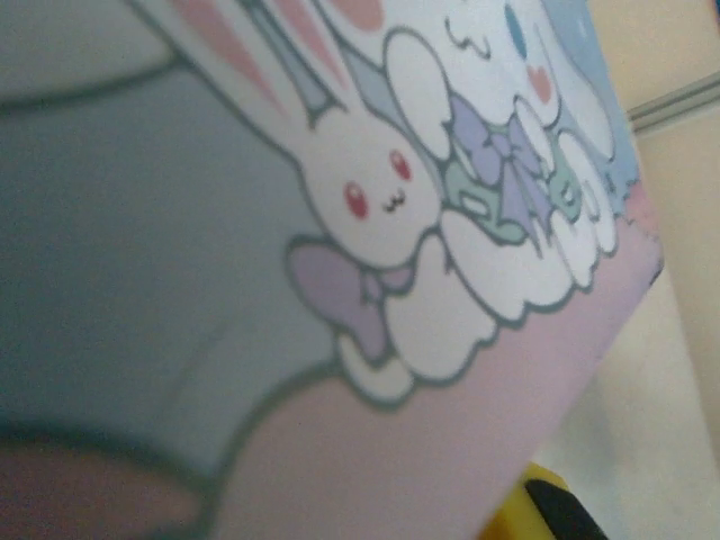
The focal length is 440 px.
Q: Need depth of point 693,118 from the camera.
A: 0.663 meters.
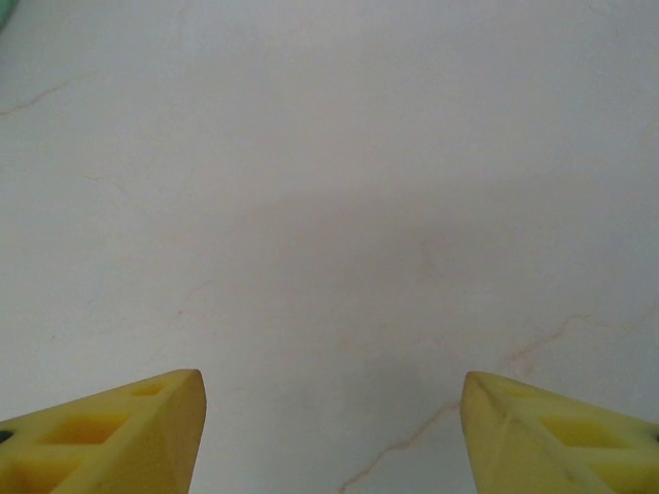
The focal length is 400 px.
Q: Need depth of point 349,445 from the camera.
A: 0.143 meters.
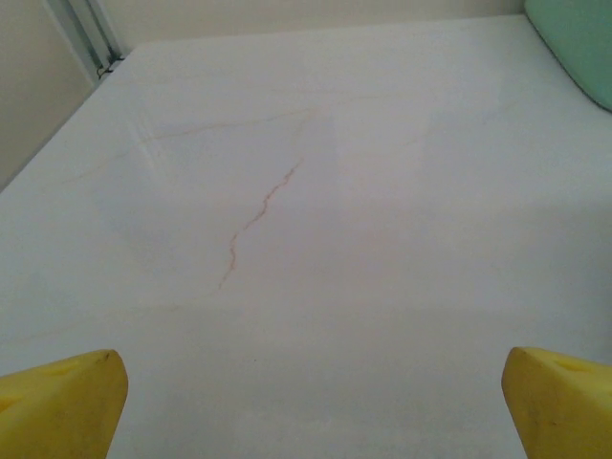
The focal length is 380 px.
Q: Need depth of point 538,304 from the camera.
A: 0.162 meters.
